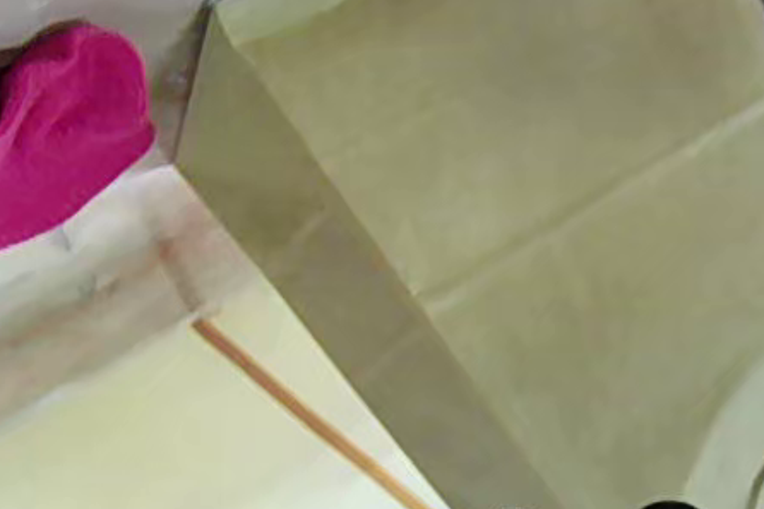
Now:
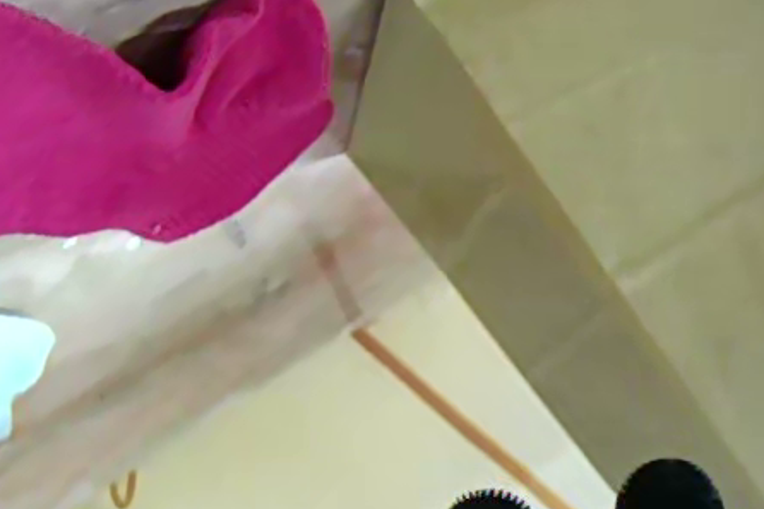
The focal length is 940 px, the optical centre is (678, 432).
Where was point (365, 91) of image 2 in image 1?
[189, 113]
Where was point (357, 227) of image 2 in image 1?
[192, 227]
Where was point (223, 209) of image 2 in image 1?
[44, 223]
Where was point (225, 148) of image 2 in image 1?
[44, 169]
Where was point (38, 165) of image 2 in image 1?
out of view
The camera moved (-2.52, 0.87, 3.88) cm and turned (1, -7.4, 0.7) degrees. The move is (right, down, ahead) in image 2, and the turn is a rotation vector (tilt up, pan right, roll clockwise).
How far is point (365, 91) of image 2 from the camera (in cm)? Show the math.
Match in image 1: (189, 113)
Lens distortion: small
Corrected for the turn = (189, 113) rotated by (-1, 7.4, -0.7) degrees = (333, 153)
Shift in y = 153 - 91 = 62 px
Pixels from centre = 153 - 432 = -279 px
Depth = (focal length * move down - pixels from centre * move ahead) / shift = (940 * 0.87 - (-279) * 3.88) / 62 = (817.8 - (-1082.52)) / 62 = 1900.32 / 62 = 30.7 cm
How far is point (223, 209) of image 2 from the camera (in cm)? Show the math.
Match in image 1: (44, 223)
Lens distortion: small
Corrected for the turn = (44, 223) rotated by (-1, 7.4, -0.7) degrees = (207, 261)
Shift in y = 261 - 209 = 52 px
Pixels from centre = 261 - 432 = -171 px
Depth = (focal length * move down - pixels from centre * move ahead) / shift = (940 * 0.87 - (-171) * 3.88) / 52 = (817.8 - (-663.48)) / 52 = 1481.28 / 52 = 28.5 cm
